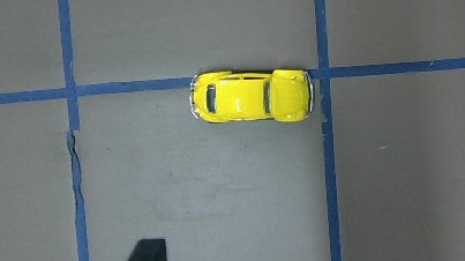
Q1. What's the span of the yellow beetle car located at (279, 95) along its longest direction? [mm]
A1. about 111 mm

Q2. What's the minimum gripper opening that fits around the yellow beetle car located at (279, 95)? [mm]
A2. about 41 mm

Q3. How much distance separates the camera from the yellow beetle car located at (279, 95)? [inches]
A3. about 18.4 in

